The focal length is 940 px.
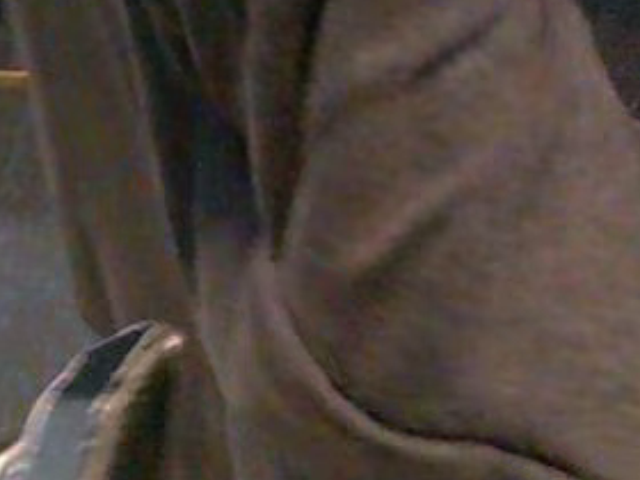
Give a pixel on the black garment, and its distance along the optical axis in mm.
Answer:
(440, 286), 80 mm

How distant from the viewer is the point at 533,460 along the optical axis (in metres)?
0.07

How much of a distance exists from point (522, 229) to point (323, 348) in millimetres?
23

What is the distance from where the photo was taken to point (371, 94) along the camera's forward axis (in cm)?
8.4

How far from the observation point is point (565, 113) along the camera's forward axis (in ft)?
0.27

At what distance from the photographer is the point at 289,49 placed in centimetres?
9.0

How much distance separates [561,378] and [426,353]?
0.01 m

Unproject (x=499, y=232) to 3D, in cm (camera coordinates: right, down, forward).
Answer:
(1.5, -0.1, 7.8)

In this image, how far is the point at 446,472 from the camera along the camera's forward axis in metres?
0.08

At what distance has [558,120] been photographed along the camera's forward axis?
0.266ft

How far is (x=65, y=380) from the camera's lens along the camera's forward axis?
0.09 meters

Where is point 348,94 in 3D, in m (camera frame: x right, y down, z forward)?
(0.003, -0.013, 0.085)

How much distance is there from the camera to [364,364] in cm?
8.5

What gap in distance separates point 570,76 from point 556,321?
2.3 centimetres
